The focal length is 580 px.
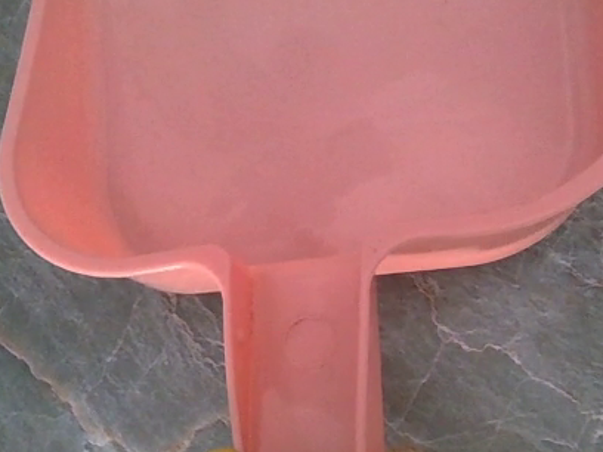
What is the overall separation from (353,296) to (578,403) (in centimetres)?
6.4

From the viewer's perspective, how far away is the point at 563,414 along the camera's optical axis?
0.407ft

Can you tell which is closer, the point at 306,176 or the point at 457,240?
the point at 457,240

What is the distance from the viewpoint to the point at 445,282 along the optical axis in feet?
0.45

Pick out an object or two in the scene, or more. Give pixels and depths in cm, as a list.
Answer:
- pink dustpan (331, 95): 14.7 cm

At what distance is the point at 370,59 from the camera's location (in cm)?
14.8

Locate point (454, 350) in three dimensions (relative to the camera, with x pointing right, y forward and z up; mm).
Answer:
(36, 131, -29)

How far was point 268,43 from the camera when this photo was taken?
0.15 m

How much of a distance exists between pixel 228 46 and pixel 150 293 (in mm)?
68

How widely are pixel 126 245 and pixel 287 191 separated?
4.2cm

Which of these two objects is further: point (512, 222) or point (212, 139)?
point (212, 139)

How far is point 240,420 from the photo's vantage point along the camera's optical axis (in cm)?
9.2

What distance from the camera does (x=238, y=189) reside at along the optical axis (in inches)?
5.68

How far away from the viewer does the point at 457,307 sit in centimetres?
13.4

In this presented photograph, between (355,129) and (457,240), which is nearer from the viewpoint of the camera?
(457,240)

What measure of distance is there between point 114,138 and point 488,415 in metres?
0.12

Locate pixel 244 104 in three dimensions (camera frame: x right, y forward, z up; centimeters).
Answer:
(-1.4, 15.1, 3.1)

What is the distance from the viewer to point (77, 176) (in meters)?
0.15
